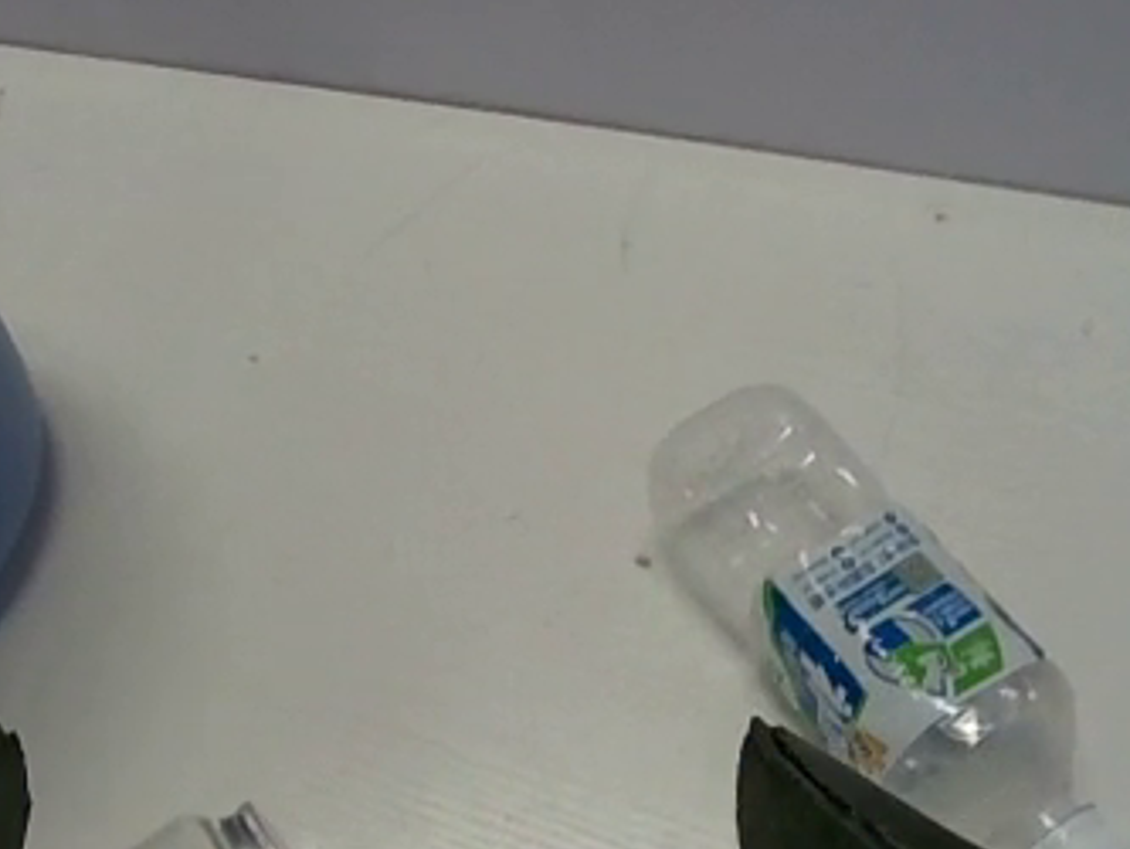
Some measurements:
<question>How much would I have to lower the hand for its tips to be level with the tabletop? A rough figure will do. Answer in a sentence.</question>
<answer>I'd estimate 0.32 m.</answer>
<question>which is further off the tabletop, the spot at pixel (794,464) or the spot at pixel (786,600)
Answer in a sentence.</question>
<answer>The spot at pixel (786,600) is higher.</answer>
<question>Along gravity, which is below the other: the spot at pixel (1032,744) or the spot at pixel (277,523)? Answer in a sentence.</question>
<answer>The spot at pixel (277,523) is lower.</answer>
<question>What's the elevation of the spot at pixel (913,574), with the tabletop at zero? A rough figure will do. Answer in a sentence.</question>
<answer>Its height is 0.06 m.</answer>
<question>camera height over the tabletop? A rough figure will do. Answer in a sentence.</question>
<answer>The camera is at 0.45 m.</answer>
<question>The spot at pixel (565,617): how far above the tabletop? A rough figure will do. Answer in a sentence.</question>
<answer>Its height is 0.00 m.</answer>
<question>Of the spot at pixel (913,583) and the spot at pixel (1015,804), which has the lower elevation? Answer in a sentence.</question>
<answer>It's the spot at pixel (1015,804).</answer>
